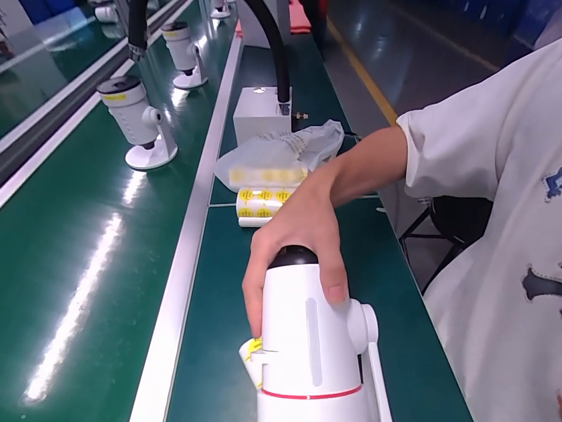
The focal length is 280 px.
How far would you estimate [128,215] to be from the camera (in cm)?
55.0

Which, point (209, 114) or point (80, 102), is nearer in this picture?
point (80, 102)

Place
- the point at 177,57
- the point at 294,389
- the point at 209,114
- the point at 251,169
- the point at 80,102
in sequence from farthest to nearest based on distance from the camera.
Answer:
1. the point at 209,114
2. the point at 177,57
3. the point at 80,102
4. the point at 251,169
5. the point at 294,389

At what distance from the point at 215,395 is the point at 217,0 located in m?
1.63

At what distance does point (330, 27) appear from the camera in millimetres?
1678

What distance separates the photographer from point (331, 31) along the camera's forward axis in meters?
1.73

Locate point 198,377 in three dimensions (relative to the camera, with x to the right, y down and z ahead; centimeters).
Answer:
(-10.2, 20.5, 34.4)

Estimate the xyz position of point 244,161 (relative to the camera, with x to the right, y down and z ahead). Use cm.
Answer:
(-7.8, -10.5, 59.2)

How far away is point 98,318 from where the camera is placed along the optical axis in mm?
403

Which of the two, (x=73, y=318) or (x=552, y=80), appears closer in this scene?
(x=552, y=80)

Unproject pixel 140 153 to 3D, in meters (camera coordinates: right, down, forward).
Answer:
(-0.334, -0.138, 0.672)

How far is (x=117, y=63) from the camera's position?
1.815ft

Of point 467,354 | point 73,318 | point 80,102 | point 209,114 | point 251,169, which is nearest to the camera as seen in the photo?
point 467,354

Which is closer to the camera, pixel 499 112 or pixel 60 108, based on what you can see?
pixel 499 112

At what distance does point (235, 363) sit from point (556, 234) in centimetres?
34.7

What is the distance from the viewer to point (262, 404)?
20.9 cm

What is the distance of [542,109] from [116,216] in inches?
24.73

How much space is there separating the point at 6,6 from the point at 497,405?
2.89 m

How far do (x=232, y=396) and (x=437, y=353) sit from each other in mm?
261

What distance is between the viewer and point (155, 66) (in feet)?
4.60

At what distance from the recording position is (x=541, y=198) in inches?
8.64

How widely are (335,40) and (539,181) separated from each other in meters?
2.01

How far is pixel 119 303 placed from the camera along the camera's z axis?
0.42 meters
